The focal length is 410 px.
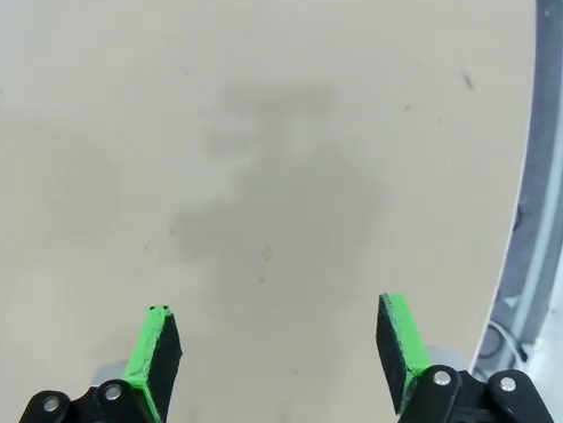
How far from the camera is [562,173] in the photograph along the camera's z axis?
1.095 meters

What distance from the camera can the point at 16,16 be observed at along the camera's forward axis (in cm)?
27.2

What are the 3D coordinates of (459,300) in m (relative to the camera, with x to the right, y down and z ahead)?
(0.164, 0.081, 0.352)

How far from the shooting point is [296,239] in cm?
32.6

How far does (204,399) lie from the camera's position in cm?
34.1

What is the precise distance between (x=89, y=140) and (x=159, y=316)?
224 mm

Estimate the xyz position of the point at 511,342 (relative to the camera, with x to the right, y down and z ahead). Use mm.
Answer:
(702, 393, 1084)

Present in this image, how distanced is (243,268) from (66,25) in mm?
246

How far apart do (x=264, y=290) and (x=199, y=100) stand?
0.159m

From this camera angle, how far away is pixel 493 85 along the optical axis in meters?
0.325

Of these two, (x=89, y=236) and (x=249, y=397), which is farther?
(x=249, y=397)

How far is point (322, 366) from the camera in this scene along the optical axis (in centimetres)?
34.6

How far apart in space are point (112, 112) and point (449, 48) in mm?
281

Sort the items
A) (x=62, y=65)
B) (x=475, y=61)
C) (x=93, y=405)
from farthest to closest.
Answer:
(x=475, y=61) > (x=62, y=65) > (x=93, y=405)

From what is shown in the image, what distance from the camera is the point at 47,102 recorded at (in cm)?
28.8

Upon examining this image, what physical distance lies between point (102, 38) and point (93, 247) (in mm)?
168

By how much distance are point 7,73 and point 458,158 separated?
1.277ft

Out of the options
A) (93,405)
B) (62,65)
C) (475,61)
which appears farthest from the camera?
(475,61)

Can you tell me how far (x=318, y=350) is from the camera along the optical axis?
344mm

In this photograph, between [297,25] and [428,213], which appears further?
[428,213]

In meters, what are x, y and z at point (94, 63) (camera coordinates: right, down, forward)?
(-0.146, -0.117, 0.288)

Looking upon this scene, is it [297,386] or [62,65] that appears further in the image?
[297,386]

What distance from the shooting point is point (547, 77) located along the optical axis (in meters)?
1.149
